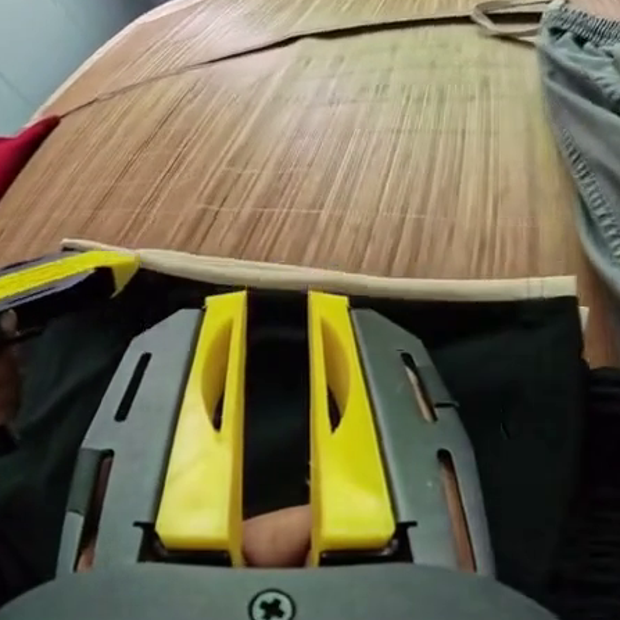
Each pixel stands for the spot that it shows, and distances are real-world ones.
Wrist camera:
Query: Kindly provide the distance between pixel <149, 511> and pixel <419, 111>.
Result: 0.406 metres
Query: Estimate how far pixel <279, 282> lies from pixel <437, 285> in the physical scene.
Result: 0.096 metres
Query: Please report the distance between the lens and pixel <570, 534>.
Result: 0.119 metres
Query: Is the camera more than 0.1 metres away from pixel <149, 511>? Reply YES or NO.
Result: NO
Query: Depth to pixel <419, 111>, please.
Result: 0.358 metres
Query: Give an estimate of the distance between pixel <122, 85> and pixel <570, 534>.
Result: 1.049 metres
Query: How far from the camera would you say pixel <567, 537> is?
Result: 0.118 metres
